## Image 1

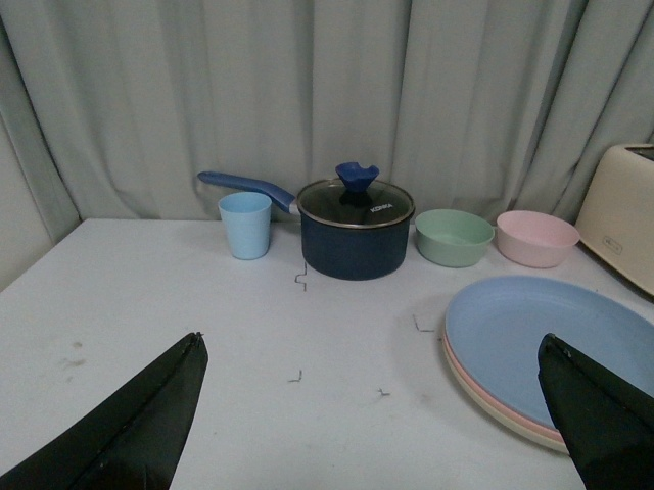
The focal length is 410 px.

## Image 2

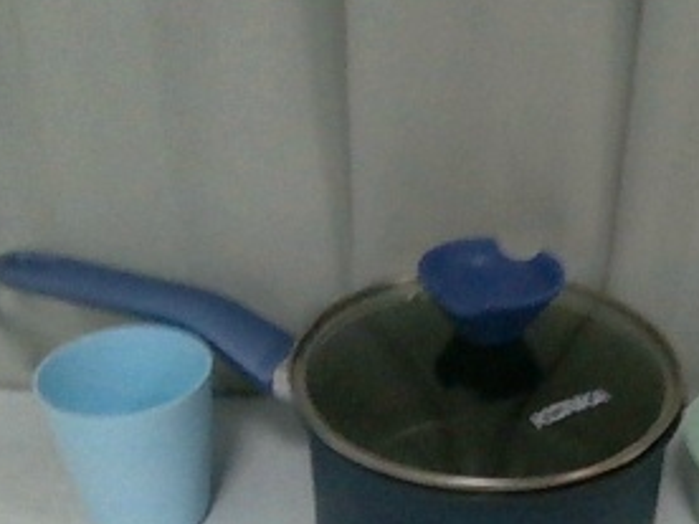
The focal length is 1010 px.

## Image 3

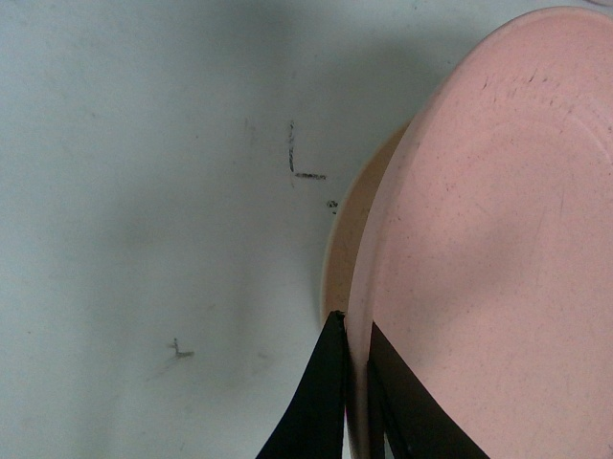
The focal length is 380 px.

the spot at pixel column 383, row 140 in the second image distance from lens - 47 centimeters
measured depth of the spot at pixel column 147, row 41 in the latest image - 18 centimeters
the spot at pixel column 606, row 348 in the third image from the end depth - 45 centimeters
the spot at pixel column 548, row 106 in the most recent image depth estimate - 15 centimeters
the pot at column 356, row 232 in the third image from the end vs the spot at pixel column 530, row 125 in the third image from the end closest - the pot at column 356, row 232 in the third image from the end
